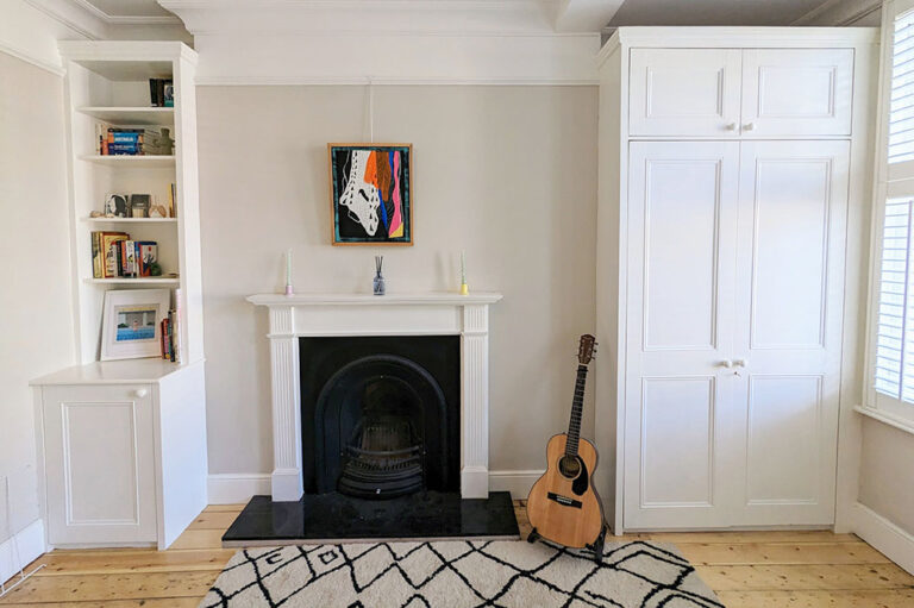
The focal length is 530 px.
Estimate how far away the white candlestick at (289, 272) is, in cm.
288.6
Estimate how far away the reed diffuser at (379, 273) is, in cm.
287.7
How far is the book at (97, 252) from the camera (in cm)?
280.1
